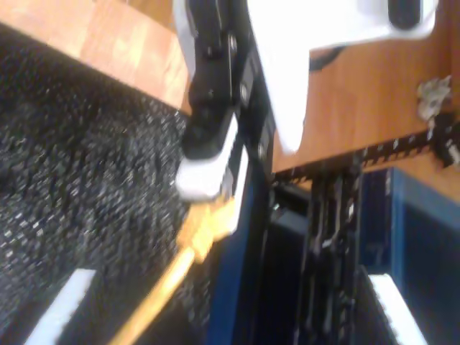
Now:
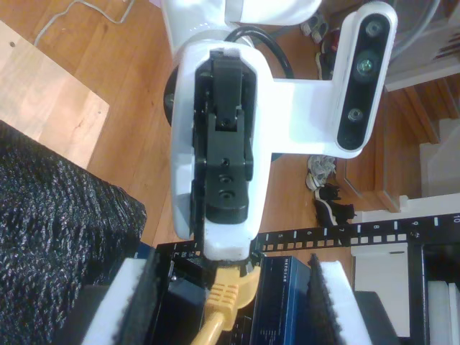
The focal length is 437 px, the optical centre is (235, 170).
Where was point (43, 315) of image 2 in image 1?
[157, 242]
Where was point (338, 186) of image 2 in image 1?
[455, 111]
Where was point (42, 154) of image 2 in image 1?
[133, 96]
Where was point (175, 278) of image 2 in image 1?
[275, 209]
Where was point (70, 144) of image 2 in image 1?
[162, 88]
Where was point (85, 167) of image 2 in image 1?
[179, 107]
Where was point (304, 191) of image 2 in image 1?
[415, 121]
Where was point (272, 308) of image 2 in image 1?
[377, 222]
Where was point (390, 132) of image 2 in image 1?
out of view
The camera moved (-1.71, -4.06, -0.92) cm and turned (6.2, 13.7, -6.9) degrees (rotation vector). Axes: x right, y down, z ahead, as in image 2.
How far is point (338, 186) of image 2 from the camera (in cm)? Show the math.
Match in image 1: (455, 111)
Lens distortion: small
Corrected for the turn = (455, 111) rotated by (-6.2, -13.7, 6.9) degrees = (338, 180)
Parallax in y = 180 - 186 = -6 px, too small to triangulate
Estimated depth ≈ 352.0 cm
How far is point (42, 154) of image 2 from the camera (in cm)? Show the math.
Match in image 1: (133, 96)
Lens distortion: small
Corrected for the turn = (133, 96) rotated by (-6.2, -13.7, 6.9) degrees = (24, 121)
Parallax in y = 121 - 154 = -33 px
Pixels from centre = 121 - 170 = -49 px
Depth = (focal length × move down - pixels from centre × move ahead) / parallax = (437 × (-4.06) - (-49) × (-0.92)) / (-33) = (-1774.22 - 45.08) / (-33) = -1819.3 / (-33) = 55.1 cm
